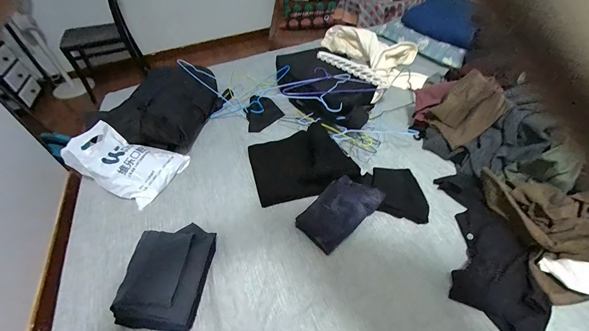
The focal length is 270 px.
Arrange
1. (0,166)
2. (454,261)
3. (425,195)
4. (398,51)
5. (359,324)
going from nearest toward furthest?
(359,324) → (454,261) → (425,195) → (0,166) → (398,51)

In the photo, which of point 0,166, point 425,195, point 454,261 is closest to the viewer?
point 454,261

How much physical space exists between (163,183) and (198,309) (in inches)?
16.52

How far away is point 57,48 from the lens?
6.767ft

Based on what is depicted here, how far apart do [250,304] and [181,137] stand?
0.701 m

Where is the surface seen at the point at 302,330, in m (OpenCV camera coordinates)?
(0.017, 0.349, 0.568)

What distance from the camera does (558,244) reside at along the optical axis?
58.7 cm

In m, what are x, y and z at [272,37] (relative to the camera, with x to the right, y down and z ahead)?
(-0.196, -1.137, 2.405)

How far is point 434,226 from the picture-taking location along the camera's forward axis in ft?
2.339

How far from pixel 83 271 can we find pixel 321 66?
1046 mm

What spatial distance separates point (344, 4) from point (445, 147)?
4.605ft

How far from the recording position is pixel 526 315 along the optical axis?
1.809ft

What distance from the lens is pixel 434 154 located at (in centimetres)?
88.0

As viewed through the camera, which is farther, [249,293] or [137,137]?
[137,137]

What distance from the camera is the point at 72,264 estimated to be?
2.267 feet

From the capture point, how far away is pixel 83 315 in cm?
61.4

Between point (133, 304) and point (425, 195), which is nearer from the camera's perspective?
point (133, 304)

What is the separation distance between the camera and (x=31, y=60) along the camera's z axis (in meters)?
1.960

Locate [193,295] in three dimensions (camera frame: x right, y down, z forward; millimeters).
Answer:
(-214, 273, 566)

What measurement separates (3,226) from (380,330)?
1393 mm

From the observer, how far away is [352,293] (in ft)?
2.024

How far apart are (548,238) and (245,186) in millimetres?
760
